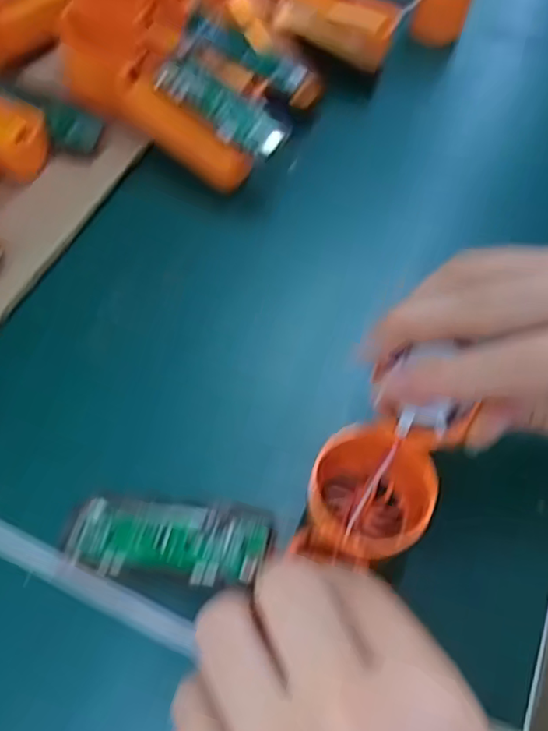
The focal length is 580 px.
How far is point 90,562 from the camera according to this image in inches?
8.93

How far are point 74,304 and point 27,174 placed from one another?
7.3cm

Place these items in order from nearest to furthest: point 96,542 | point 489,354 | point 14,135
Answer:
point 489,354
point 96,542
point 14,135

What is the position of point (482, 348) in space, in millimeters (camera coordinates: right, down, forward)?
(66, -5, 186)

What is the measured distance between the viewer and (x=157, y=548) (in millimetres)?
226

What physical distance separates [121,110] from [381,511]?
10.00 inches

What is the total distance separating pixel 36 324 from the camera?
0.314 metres

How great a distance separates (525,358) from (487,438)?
0.032 metres

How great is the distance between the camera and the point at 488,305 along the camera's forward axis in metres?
0.189

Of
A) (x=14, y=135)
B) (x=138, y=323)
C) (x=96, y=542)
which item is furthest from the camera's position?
(x=138, y=323)

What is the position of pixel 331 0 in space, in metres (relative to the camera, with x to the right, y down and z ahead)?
(0.039, -0.243, 0.388)

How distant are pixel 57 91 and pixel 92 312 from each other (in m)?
0.125

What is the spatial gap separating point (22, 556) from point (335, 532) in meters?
0.126

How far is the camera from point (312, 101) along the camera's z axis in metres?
0.359

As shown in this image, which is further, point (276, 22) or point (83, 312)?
point (276, 22)

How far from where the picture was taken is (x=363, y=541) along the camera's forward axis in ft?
0.671

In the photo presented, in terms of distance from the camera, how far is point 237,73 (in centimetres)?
34.2

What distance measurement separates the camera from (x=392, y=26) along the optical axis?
397 millimetres

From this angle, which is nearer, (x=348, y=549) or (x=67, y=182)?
(x=348, y=549)

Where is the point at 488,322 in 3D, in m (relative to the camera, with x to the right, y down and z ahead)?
(0.069, -0.014, 0.187)

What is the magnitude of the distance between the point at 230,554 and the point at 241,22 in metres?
0.304

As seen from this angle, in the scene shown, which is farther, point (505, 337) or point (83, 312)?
point (83, 312)

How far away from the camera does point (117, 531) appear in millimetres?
231
